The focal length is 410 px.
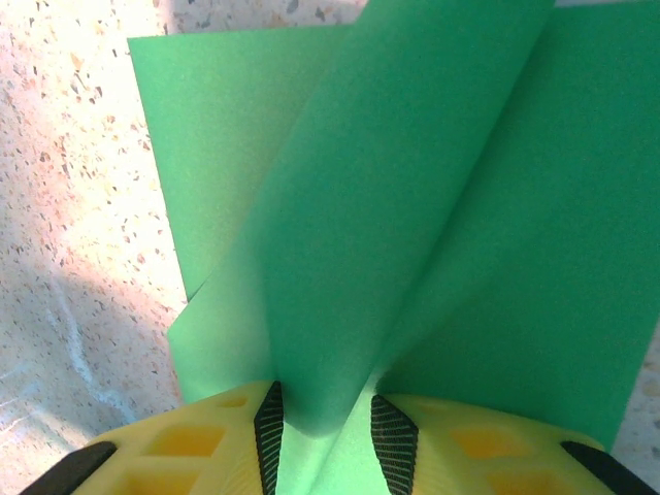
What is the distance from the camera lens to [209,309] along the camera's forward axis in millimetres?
103

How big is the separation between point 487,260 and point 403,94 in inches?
1.14

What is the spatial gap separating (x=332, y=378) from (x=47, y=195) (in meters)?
0.111

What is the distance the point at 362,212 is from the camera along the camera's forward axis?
71mm

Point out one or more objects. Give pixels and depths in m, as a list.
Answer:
- paper (392, 206): 0.068 m

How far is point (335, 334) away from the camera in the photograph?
8.3cm

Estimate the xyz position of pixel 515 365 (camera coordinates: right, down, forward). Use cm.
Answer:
(3.2, 2.0, 6.9)

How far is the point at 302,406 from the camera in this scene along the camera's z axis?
97 mm

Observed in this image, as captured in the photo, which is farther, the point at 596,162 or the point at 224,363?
the point at 224,363

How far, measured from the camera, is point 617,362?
6.1cm

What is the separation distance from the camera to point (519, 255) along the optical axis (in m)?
0.062

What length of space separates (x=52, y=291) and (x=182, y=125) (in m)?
0.111

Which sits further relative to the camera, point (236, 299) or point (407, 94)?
point (236, 299)

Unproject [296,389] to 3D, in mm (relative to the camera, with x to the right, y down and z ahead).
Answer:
(-8, 33, 96)

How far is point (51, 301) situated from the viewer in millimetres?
160

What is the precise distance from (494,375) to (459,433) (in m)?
0.012

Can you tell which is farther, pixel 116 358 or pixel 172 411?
pixel 116 358

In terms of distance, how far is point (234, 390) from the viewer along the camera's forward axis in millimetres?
83
